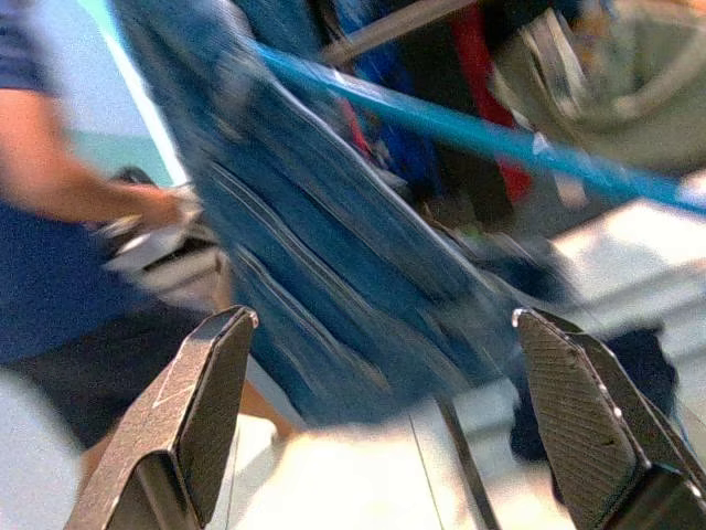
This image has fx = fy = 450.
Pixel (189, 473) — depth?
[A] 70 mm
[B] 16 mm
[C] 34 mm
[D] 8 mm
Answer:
[A] 70 mm
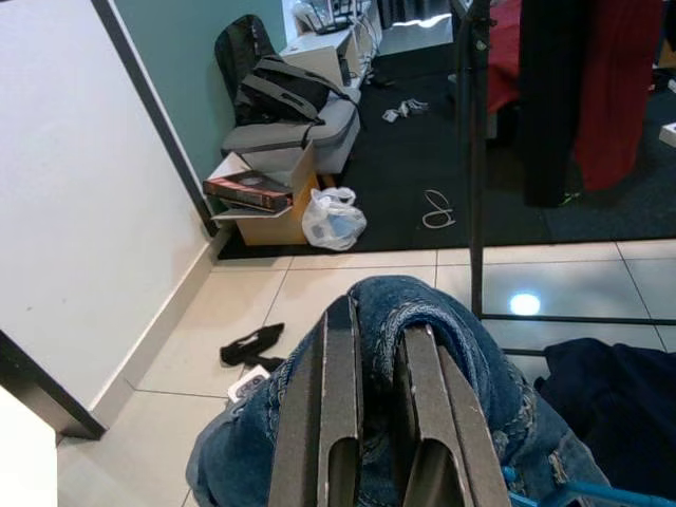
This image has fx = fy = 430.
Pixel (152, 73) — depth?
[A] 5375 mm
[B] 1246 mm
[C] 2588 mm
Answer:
[B] 1246 mm
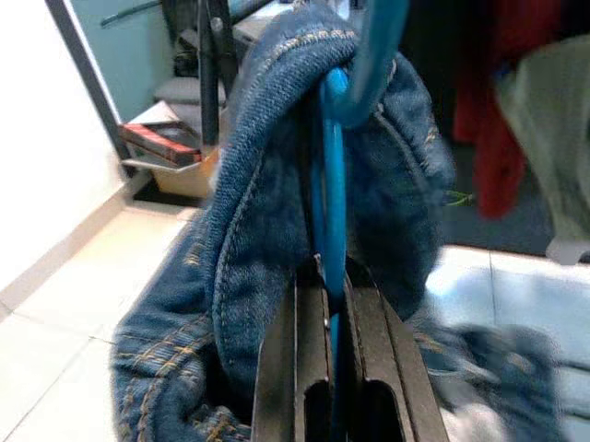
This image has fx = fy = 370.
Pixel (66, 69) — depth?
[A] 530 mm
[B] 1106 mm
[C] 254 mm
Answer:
[B] 1106 mm
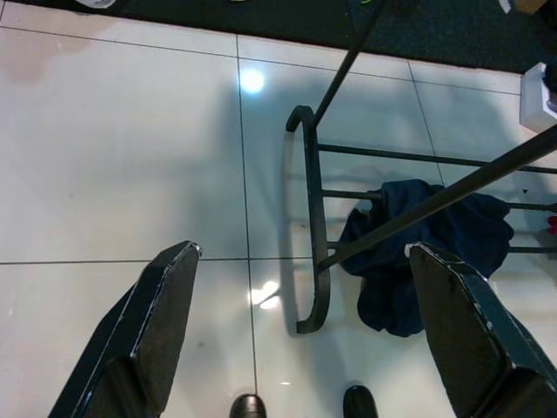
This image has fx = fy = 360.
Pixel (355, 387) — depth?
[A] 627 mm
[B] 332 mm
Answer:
[A] 627 mm
